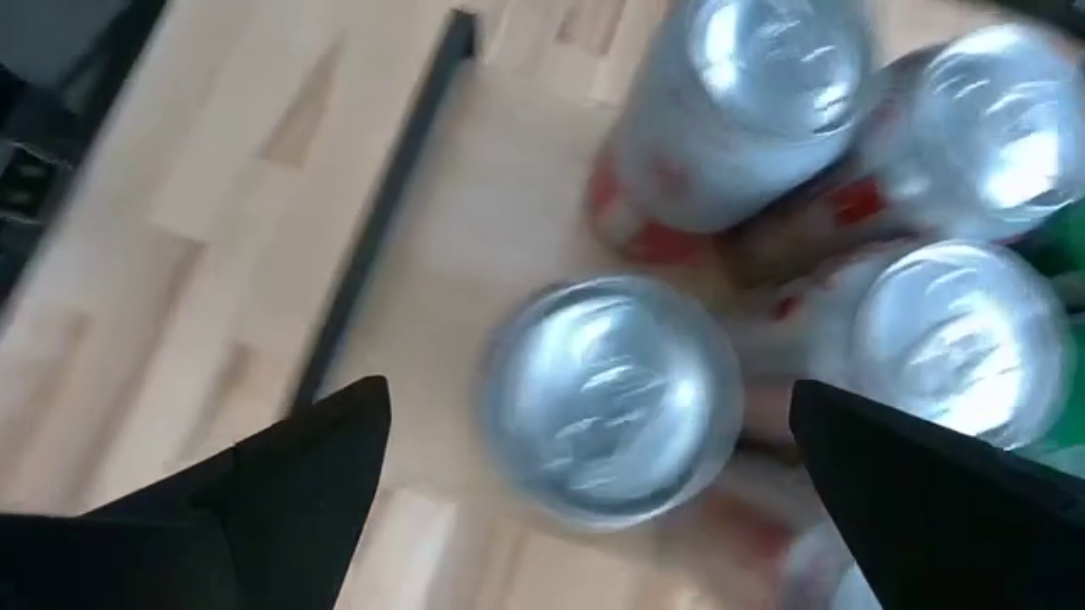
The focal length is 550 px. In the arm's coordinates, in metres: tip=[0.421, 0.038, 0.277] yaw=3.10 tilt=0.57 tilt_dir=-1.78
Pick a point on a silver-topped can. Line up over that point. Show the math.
Silver-topped can: pixel (612, 390)
Spot straight below the gripper: (592, 400)
Offset right in the image ≈ 0.005 m
Offset up in the image ≈ 0.002 m
Image right, in the arm's axes = (cos(yaw), sin(yaw)) = (cos(3.10), sin(3.10)) = (-0.999, 0.042)
Image up, in the arm's axes = (-sin(yaw), cos(yaw)) = (-0.042, -0.999)
Move = offset right × image right + offset up × image up = 0.005 × (-0.999, 0.042) + 0.002 × (-0.042, -0.999) = (-0.005, -0.002) m
New position = tip + move = (0.421, 0.038) + (-0.005, -0.002) = (0.416, 0.036) m
Distance to move = √((-0.005)² + (-0.002)²) = 0.005 m
Lined up before moving (within 0.02 m)? 0.005 < 0.02, so yes
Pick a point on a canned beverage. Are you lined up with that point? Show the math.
Canned beverage: pixel (962, 170)
Spot straight below the gripper: (592, 400)
Offset right in the image ≈ 0.102 m
Offset up in the image ≈ 0.061 m
Image right, in the arm's axes = (cos(yaw), sin(yaw)) = (cos(3.10), sin(3.10)) = (-0.999, 0.042)
Image up, in the arm's axes = (-sin(yaw), cos(yaw)) = (-0.042, -0.999)
Move = offset right × image right + offset up × image up = 0.102 × (-0.999, 0.042) + 0.061 × (-0.042, -0.999) = (-0.104, -0.057) m
New position = tip + move = (0.421, 0.038) + (-0.104, -0.057) = (0.317, -0.019) m
Distance to move = √((-0.104)² + (-0.057)²) = 0.119 m
Lined up (within 0.02 m)? 0.119 ≥ 0.02, so no
